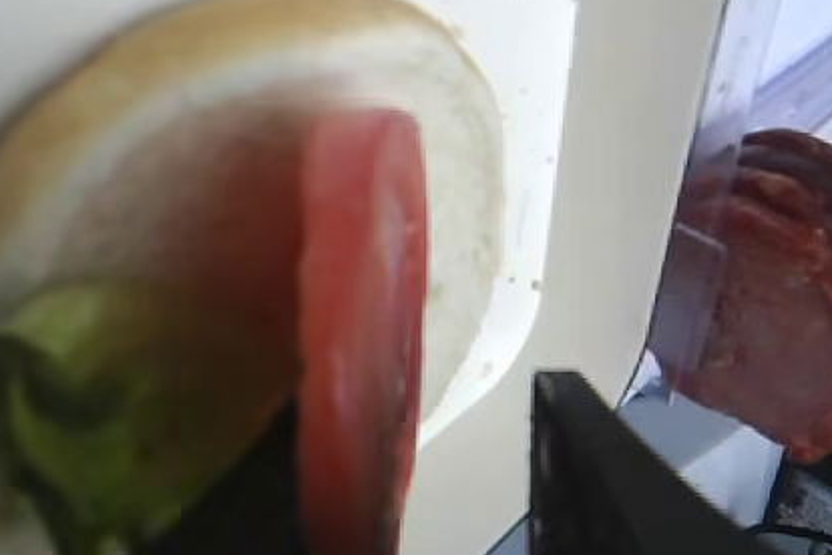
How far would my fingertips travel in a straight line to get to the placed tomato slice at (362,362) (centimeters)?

Close to 3.1 centimeters.

